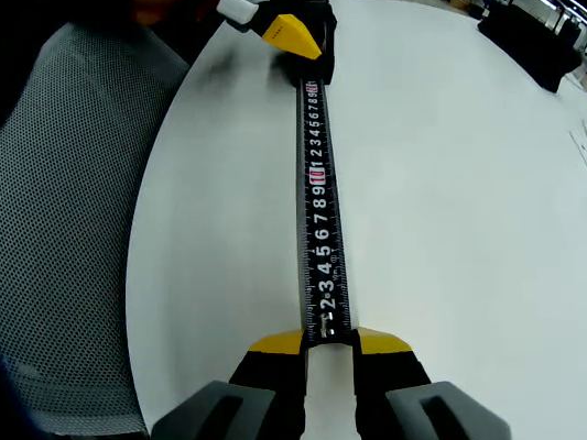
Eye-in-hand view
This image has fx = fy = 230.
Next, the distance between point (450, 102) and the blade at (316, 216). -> ~189mm
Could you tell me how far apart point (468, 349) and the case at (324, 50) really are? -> The distance is about 255mm.
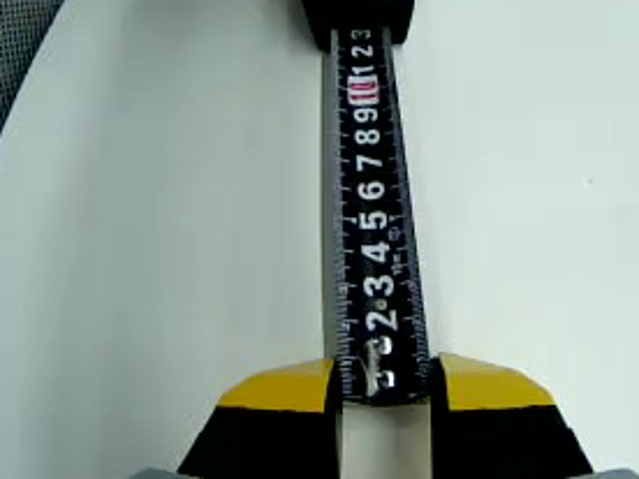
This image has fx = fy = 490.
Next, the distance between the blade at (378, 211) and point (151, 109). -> ~104mm
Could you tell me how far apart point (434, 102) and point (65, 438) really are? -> The distance is about 173mm.
